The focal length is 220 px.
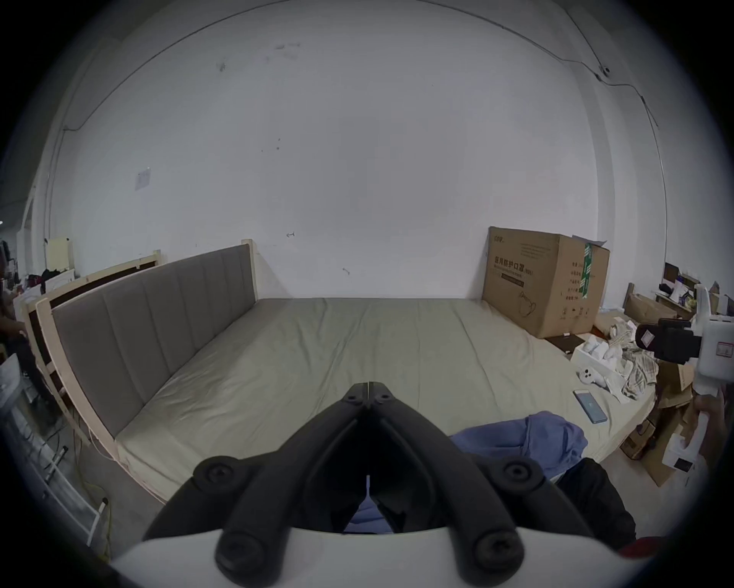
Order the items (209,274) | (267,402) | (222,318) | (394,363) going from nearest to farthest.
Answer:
(267,402) → (394,363) → (209,274) → (222,318)

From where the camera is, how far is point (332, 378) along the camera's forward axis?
0.601 m

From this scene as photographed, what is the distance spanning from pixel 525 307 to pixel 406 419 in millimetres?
1167

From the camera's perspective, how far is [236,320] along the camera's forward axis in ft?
3.232

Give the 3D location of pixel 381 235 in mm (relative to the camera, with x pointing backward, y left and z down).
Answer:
(-1233, -86, -347)

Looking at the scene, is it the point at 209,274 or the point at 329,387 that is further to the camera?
the point at 209,274

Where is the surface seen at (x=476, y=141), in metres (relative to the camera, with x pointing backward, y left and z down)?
(-1.055, -0.704, -0.986)

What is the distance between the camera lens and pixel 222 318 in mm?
857

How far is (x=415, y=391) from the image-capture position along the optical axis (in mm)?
553

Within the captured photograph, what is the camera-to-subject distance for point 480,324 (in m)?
0.963

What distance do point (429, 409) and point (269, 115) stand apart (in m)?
1.662

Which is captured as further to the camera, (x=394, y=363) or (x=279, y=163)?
(x=279, y=163)

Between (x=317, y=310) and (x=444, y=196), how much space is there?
987 mm

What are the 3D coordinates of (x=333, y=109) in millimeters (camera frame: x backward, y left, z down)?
(-978, 201, -1103)

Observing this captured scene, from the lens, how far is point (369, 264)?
1.281 m

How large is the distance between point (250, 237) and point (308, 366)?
3.123ft

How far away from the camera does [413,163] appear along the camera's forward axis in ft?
3.633

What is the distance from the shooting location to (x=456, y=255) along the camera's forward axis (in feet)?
4.232

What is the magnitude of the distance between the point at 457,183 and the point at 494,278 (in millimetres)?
634

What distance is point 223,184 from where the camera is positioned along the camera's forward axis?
3.495ft

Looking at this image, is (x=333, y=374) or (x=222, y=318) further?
(x=222, y=318)

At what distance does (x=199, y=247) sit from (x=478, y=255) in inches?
73.48

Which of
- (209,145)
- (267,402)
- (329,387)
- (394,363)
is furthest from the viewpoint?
(209,145)
